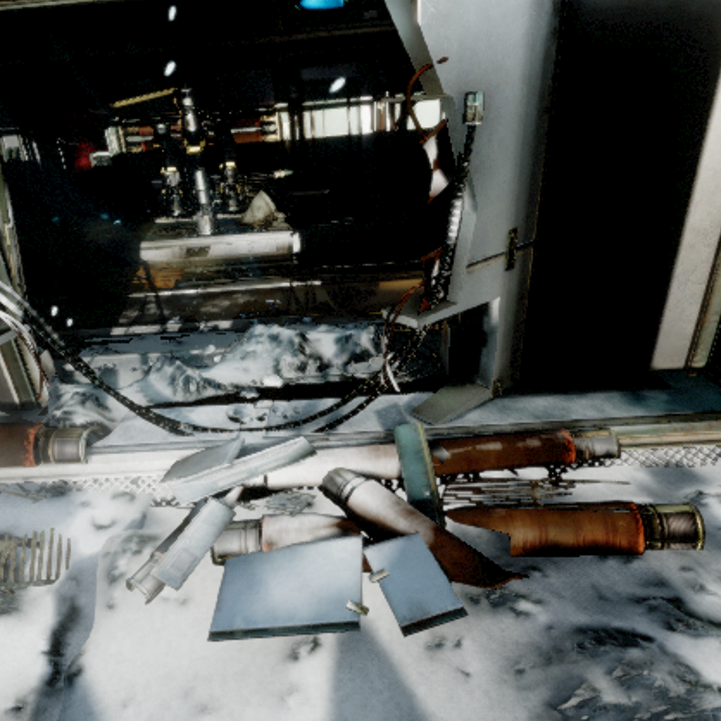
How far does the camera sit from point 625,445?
3872 mm

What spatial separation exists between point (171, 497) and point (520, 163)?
317 cm

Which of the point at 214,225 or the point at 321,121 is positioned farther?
the point at 321,121

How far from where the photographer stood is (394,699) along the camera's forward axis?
247 cm

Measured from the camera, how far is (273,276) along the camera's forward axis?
9.17 meters

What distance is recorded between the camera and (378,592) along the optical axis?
119 inches

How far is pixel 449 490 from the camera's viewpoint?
11.2 ft

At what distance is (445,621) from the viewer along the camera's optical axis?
8.30 ft

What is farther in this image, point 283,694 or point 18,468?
point 18,468

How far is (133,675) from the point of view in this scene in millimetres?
2601

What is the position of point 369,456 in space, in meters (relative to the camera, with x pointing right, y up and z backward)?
(0.05, -0.64, -3.61)

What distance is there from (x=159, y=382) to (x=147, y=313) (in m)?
3.70

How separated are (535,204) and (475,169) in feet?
2.45

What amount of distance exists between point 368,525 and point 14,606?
6.61 ft

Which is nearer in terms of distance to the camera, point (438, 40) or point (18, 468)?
point (438, 40)

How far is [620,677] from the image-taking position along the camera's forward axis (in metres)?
2.21

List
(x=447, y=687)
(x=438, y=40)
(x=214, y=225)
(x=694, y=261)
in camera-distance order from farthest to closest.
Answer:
(x=214, y=225)
(x=694, y=261)
(x=438, y=40)
(x=447, y=687)

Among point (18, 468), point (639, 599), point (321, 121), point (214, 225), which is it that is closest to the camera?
point (639, 599)

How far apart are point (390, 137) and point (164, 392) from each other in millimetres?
8807

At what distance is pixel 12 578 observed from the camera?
2.73 meters

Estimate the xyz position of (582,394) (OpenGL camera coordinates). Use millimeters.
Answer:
(1644, -275, -4323)

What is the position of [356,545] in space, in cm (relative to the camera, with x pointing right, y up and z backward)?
(-3, -100, -289)

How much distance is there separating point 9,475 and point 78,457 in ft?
1.88
